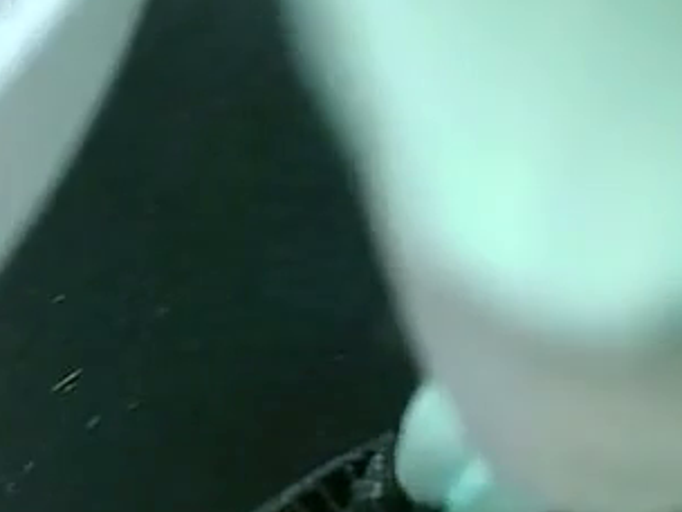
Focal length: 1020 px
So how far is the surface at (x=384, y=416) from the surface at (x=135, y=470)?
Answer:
5.9 cm
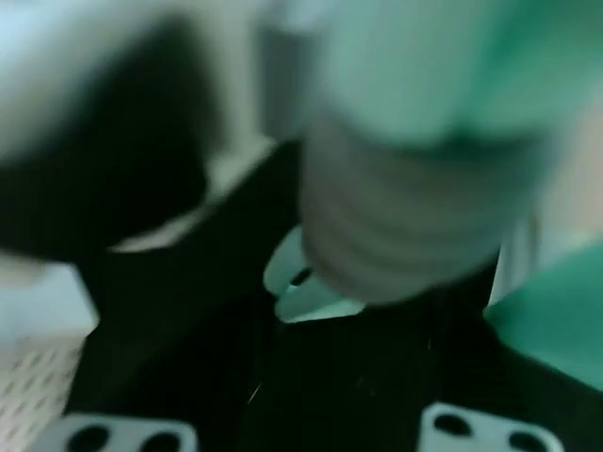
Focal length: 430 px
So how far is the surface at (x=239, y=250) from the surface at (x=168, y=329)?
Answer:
4.8 cm
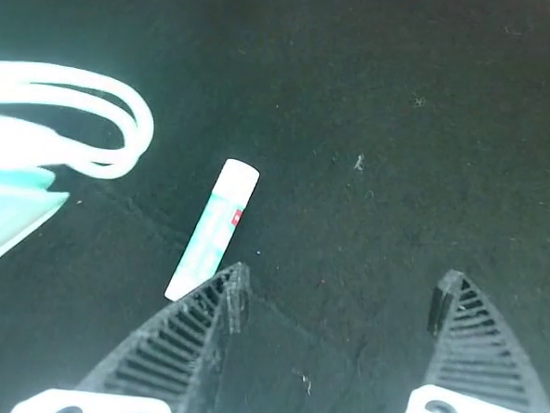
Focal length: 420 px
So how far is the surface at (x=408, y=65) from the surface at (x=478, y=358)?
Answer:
22.4 cm
